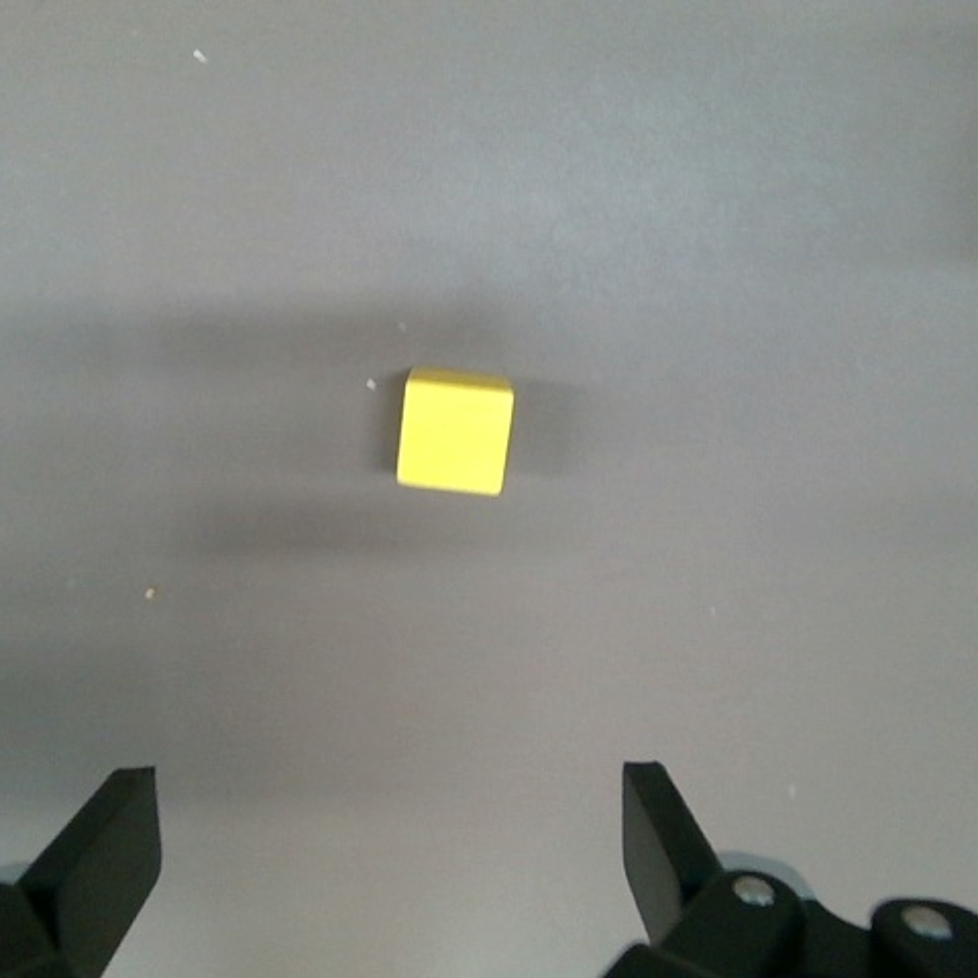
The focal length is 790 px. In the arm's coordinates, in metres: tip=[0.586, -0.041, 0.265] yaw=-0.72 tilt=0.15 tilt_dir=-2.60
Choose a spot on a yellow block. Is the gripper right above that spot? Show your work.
Yellow block: at (453, 447)
Where the gripper would land: (439, 475)
Error right in the image ≈ 0.009 m
Error up in the image ≈ 0.025 m
Image right, in the arm's axes = (cos(yaw), sin(yaw)) = (cos(-0.72), sin(-0.72)) = (0.752, -0.659)
Image up, in the arm's axes = (-sin(yaw), cos(yaw)) = (0.659, 0.752)
Move = error right × image right + error up × image up = 0.009 × (0.752, -0.659) + 0.025 × (0.659, 0.752) = (0.023, 0.013) m
Goal = tip + move = (0.586, -0.041) + (0.023, 0.013) = (0.609, -0.028) m
Distance to move = √(0.023² + 0.013²) = 0.026 m
Lined up (within 0.02 m)? 0.026 ≥ 0.02, so no
